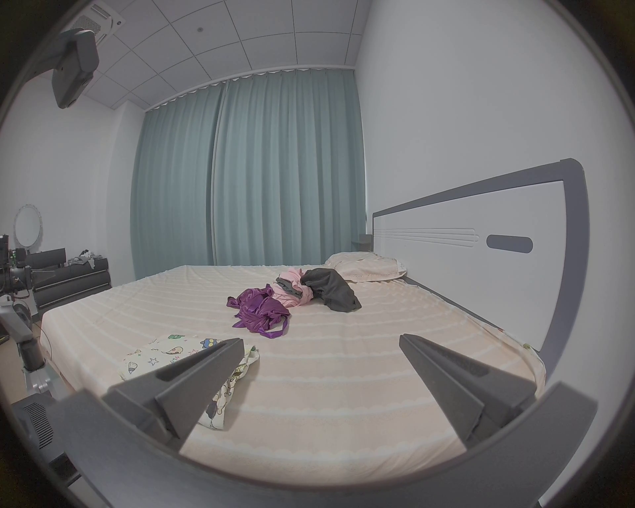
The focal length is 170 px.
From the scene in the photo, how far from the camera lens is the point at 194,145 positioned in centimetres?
162.9

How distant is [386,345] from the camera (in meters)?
0.402

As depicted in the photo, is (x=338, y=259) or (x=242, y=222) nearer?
(x=338, y=259)

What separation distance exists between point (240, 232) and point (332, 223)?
1.008m

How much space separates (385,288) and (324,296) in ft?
1.251

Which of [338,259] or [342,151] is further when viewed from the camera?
[342,151]

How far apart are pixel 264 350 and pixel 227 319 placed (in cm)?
23.9

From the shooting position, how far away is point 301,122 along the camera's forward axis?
64.88 inches

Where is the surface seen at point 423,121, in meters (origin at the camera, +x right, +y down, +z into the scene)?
(0.525, -0.654, 0.621)

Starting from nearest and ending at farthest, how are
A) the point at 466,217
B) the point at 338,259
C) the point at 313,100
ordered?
the point at 466,217 < the point at 338,259 < the point at 313,100

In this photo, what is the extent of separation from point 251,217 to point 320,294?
1.410m

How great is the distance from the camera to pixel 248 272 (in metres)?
1.277

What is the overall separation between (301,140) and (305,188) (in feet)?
1.856

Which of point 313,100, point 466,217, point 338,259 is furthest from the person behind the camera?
point 313,100

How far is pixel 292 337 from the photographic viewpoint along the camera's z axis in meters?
0.462

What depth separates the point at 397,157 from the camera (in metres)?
0.966

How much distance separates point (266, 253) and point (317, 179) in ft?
3.158

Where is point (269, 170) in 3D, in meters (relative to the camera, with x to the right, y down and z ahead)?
(-0.509, -0.908, 1.705)

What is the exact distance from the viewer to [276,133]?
1.652 metres

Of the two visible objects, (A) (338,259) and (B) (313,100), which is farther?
(B) (313,100)

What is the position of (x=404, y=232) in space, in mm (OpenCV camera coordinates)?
(519, -129, 940)

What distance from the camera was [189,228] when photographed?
5.723ft

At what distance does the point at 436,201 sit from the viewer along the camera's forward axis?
0.632 meters
